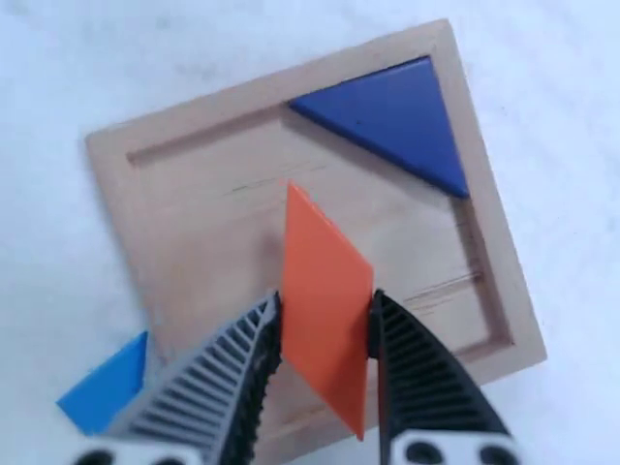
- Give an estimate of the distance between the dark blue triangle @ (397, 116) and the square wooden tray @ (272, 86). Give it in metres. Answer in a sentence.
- The dark blue triangle @ (397, 116) and the square wooden tray @ (272, 86) are 0.041 m apart.
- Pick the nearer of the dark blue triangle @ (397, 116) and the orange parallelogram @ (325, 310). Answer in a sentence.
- Between the dark blue triangle @ (397, 116) and the orange parallelogram @ (325, 310), the lens is nearest to the orange parallelogram.
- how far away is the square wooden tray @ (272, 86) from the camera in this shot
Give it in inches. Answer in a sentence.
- Relative to the camera, the square wooden tray @ (272, 86) sits at a depth of 5.4 in.
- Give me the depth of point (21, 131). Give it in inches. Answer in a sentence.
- Seen from the camera, point (21, 131) lies at a depth of 5.5 in.
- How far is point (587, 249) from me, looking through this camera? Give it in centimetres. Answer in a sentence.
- The range from the camera to point (587, 249) is 15.5 cm.
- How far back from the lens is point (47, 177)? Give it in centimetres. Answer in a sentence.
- Point (47, 177) is at a depth of 14.1 cm.
